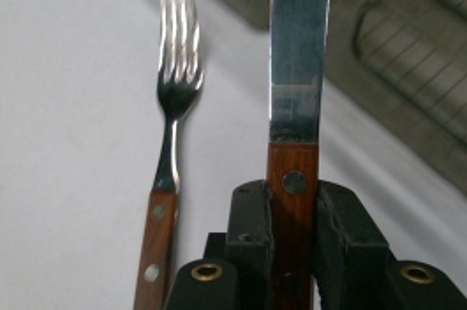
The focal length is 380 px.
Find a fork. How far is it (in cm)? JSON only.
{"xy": [180, 66], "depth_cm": 20.5}
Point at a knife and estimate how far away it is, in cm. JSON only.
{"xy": [300, 6], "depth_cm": 7.7}
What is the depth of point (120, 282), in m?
0.17
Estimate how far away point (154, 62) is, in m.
0.21
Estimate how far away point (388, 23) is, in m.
0.13
